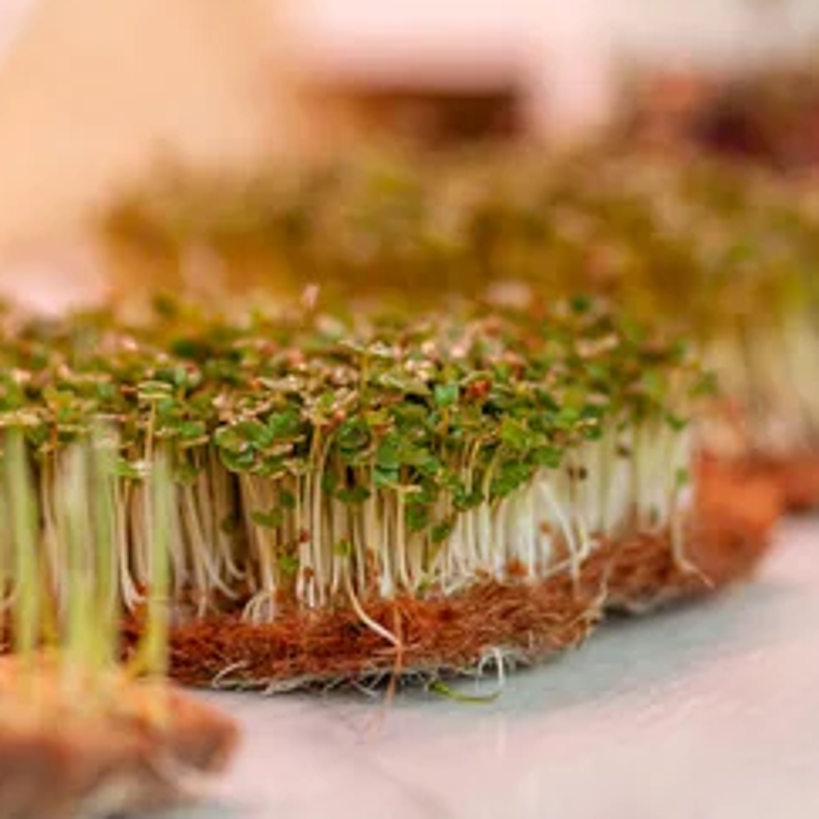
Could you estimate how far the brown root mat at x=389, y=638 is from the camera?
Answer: 405 mm.
